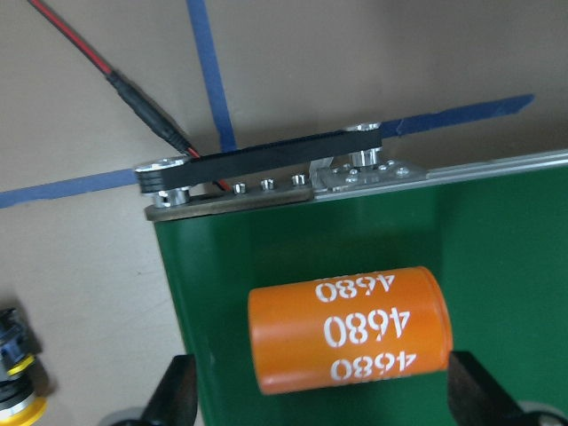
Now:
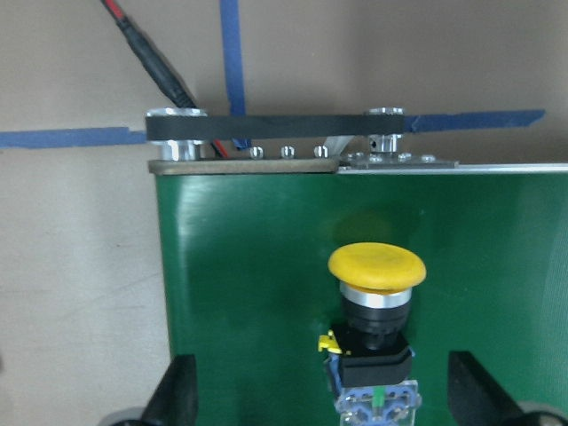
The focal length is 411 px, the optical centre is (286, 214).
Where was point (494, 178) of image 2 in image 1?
[468, 185]
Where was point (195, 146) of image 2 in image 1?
[184, 192]
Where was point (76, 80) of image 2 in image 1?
[80, 133]
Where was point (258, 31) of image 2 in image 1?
[236, 63]
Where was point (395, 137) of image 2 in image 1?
[374, 150]
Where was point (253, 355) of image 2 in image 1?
hidden
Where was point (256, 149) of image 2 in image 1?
[239, 186]
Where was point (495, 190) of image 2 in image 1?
[470, 196]
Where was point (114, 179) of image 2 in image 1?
[126, 216]
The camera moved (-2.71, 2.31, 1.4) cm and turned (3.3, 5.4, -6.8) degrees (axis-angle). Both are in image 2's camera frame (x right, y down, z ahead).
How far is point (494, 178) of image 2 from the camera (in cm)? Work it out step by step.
Match in image 1: (468, 185)
Lens distortion: small
Without the rotation = (468, 185) rotated by (-3.3, -5.4, 6.8) degrees = (424, 228)
Parallax in x = 424 - 494 = -70 px
Pixels from centre = 424 - 286 = 138 px
Depth = (focal length · move right - pixels from centre · move ahead) / parallax = (411 · (-2.71) - 138 · 1.4) / (-70) = (-1113.81 - 193.2) / (-70) = -1307.01 / (-70) = 18.7 cm
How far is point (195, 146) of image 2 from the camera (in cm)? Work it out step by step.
Match in image 1: (184, 192)
Lens distortion: small
Without the rotation = (184, 192) rotated by (-3.3, -5.4, 6.8) degrees = (144, 201)
Parallax in y = 201 - 146 = 55 px
Pixels from centre = 201 - 214 = -13 px
Depth = (focal length · move down - pixels from centre · move ahead) / parallax = (411 · 2.31 - (-13) · 1.4) / 55 = (949.41 - (-18.2)) / 55 = 967.61 / 55 = 17.6 cm
